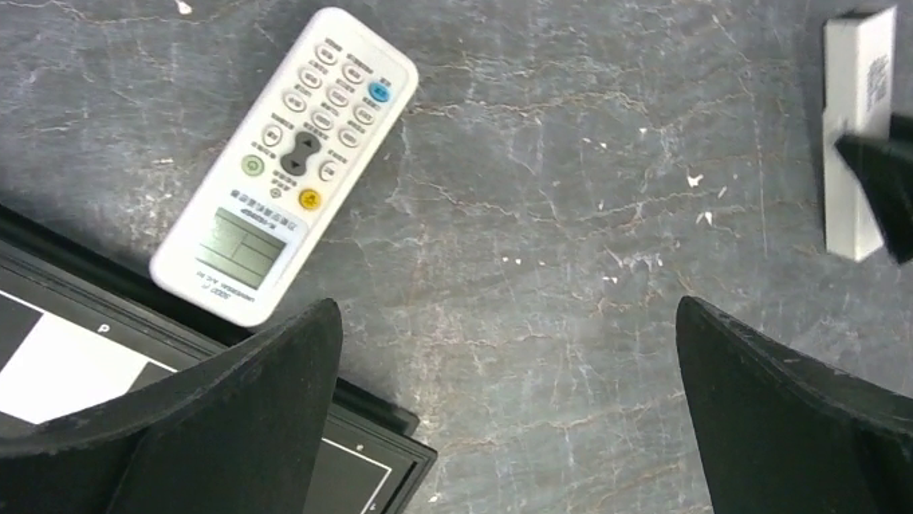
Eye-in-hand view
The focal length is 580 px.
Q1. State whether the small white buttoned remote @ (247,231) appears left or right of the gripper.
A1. The side of the gripper that the small white buttoned remote is on is the left.

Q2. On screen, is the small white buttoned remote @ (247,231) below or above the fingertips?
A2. In the picture, the small white buttoned remote @ (247,231) is above the fingertips.

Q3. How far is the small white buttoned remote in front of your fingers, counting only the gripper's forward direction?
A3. The gripper's remaining advance to be level with the small white buttoned remote is 0.068 m.

